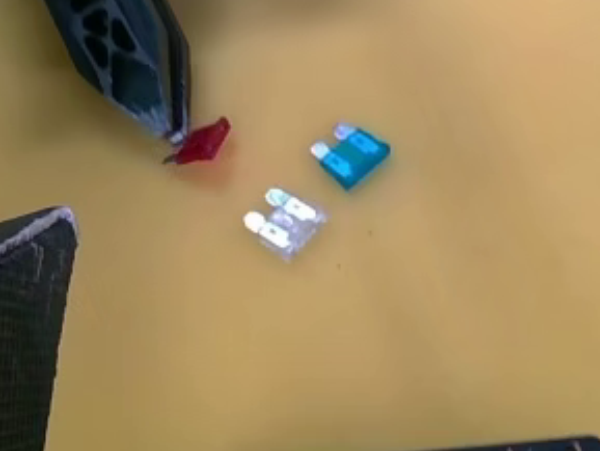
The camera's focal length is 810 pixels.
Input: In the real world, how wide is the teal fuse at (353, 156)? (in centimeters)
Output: about 1.5 cm
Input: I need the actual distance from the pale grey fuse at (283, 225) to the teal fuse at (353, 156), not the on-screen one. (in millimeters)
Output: about 29 mm
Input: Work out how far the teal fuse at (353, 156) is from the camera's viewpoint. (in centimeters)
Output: about 23.6 cm
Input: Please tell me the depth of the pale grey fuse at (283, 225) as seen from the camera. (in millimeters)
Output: about 229 mm
